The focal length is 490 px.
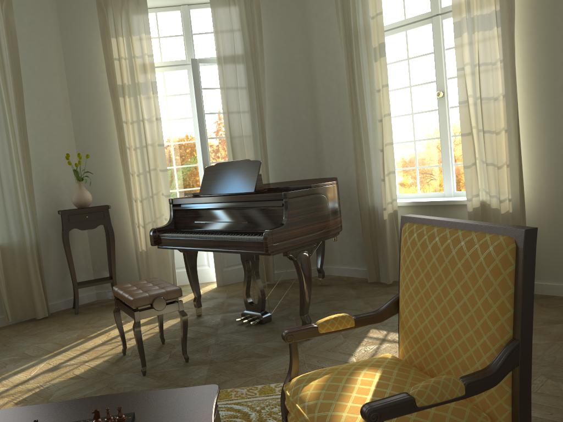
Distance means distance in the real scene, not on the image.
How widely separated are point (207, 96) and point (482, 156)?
312cm

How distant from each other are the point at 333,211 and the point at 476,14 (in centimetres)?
214

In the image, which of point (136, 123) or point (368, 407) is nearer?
point (368, 407)

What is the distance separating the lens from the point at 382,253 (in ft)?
16.8

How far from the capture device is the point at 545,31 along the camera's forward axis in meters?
4.02

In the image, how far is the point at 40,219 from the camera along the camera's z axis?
535cm

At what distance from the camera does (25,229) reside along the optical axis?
16.5 ft

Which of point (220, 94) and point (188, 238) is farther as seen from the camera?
point (220, 94)

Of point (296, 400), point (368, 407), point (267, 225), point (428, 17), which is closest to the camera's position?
point (368, 407)

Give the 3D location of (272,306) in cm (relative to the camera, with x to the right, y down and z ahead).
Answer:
(-9, 94, 478)

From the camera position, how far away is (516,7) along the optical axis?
4.14 meters

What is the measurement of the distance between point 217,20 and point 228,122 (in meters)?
1.13

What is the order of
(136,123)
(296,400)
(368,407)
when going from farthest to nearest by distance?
(136,123) > (296,400) > (368,407)

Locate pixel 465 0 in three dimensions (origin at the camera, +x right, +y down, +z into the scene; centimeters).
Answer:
(160, -183, 424)

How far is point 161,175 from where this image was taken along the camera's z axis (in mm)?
5549

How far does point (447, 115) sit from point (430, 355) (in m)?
3.71

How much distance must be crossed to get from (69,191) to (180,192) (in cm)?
127

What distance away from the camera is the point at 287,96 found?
5703mm

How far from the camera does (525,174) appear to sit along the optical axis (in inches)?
168

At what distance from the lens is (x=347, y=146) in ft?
18.0

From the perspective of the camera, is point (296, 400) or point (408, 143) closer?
point (296, 400)

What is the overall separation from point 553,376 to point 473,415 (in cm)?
168

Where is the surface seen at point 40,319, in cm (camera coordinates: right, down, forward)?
(-255, 115, 517)
